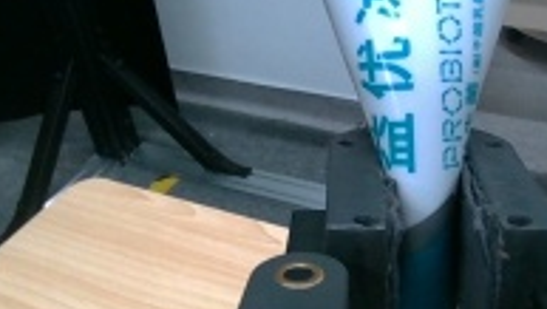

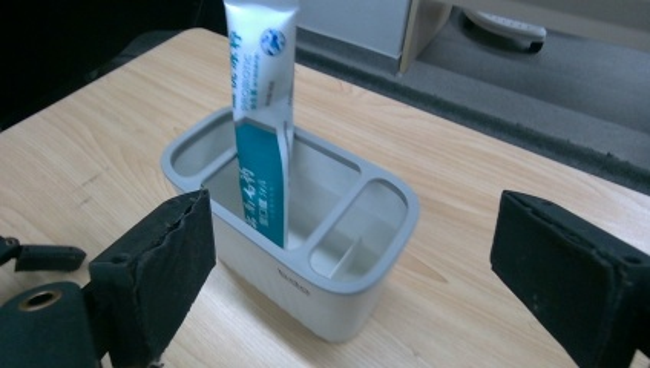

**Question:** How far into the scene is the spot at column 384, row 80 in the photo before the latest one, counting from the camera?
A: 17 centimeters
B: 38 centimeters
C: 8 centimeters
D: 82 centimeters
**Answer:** C

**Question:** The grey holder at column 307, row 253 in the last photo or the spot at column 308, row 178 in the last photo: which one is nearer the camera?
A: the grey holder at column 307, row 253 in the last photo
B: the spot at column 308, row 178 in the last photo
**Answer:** A

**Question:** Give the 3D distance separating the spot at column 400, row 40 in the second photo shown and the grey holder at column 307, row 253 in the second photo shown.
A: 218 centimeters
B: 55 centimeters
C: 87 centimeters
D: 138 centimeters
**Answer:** D

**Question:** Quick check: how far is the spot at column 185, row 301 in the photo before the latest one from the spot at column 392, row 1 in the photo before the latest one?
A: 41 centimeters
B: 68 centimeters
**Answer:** A

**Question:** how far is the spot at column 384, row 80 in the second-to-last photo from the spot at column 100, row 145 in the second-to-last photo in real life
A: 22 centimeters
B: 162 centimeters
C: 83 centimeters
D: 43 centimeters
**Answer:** B

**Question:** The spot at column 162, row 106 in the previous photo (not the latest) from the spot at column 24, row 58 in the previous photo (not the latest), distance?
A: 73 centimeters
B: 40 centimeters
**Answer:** B

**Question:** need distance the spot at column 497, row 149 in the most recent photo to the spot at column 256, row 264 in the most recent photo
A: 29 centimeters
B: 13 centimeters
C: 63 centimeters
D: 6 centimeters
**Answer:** A

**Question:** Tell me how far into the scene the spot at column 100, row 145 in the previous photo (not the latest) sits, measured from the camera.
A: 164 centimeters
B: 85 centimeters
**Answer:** A

